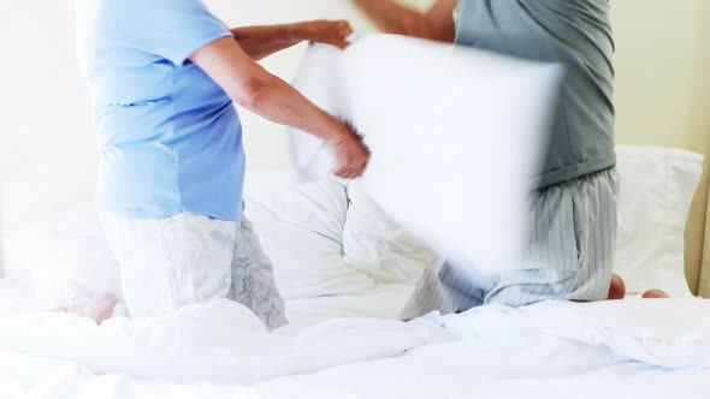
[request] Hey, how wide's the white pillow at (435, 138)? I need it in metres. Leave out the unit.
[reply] 0.59
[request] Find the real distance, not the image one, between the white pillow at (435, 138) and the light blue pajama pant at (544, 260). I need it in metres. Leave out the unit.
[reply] 0.41
